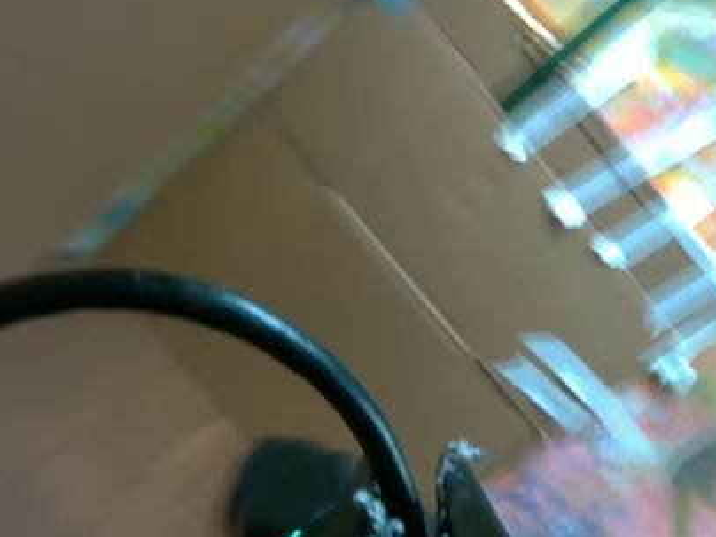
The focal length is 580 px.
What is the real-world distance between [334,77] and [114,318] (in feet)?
1.878

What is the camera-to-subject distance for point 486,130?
3.111 ft

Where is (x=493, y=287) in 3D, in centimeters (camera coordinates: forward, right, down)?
(99.5, 24.0, 3.5)

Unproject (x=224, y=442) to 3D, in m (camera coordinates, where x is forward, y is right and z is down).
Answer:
(1.066, -0.237, 0.314)

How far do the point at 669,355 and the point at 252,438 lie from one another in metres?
0.794

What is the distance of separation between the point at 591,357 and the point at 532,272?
0.624 feet

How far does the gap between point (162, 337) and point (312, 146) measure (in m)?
0.464

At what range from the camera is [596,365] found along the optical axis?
0.991 m

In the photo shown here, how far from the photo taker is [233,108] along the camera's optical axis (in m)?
1.011

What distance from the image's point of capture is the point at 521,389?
3.347ft

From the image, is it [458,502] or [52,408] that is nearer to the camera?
[458,502]

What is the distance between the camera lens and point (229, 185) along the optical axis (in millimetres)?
1045

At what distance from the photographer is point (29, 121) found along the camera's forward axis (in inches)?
25.47

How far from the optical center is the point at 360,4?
3.098 ft

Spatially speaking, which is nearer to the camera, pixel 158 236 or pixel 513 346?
pixel 513 346

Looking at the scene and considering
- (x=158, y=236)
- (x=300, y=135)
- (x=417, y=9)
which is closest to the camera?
(x=417, y=9)

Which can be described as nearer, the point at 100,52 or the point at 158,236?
the point at 100,52

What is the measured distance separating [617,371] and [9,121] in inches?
37.52

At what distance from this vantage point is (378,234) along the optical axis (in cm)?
101.2

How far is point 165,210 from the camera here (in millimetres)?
1077

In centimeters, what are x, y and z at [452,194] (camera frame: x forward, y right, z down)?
(97.7, 16.4, -12.7)

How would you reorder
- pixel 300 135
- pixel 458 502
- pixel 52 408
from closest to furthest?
1. pixel 458 502
2. pixel 52 408
3. pixel 300 135

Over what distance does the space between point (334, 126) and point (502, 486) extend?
731mm
